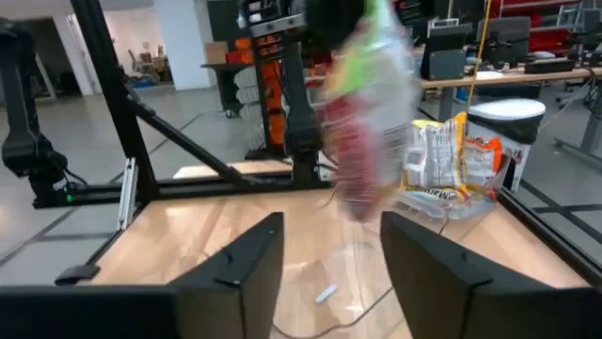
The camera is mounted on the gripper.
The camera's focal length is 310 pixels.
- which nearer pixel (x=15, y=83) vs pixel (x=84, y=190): pixel (x=15, y=83)
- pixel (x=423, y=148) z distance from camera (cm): 54.5
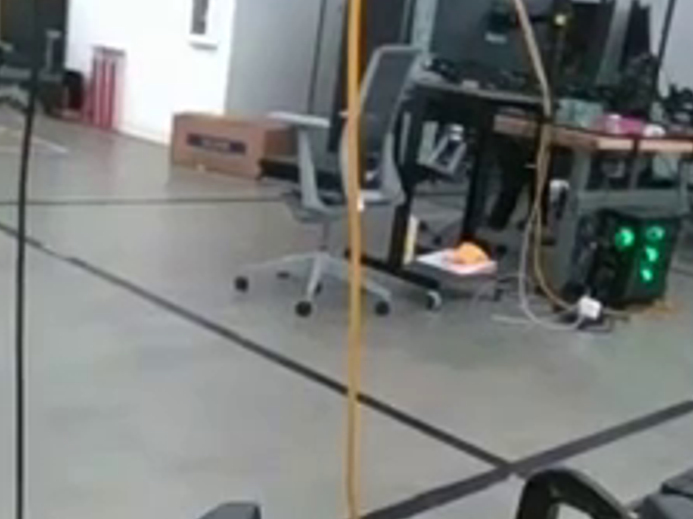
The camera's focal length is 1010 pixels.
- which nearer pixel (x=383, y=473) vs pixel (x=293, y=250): pixel (x=383, y=473)
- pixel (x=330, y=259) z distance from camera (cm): 433.7
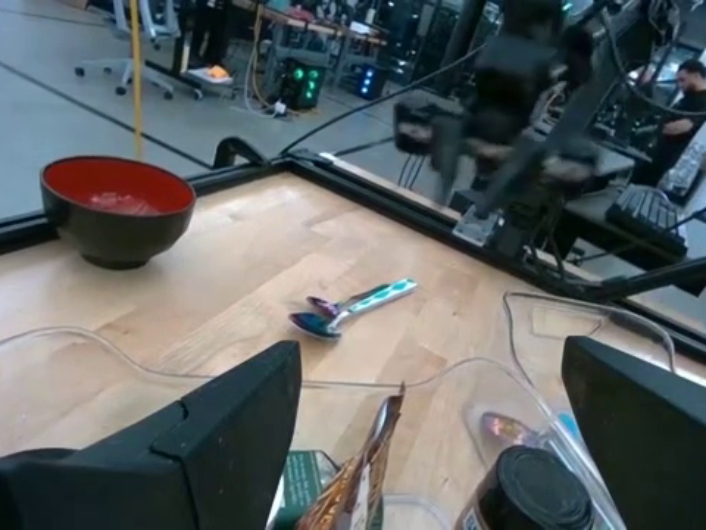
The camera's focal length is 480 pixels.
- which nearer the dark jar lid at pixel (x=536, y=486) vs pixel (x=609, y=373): pixel (x=609, y=373)
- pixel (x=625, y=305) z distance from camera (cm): 67.2
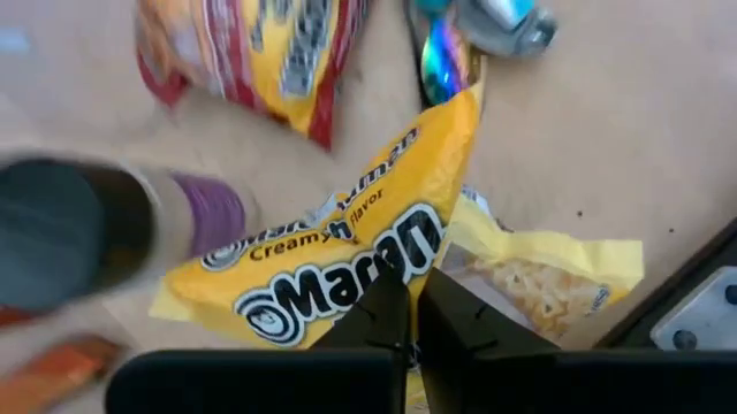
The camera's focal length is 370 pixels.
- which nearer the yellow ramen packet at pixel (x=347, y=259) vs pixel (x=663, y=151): yellow ramen packet at pixel (x=347, y=259)
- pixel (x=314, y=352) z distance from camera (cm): 3.5
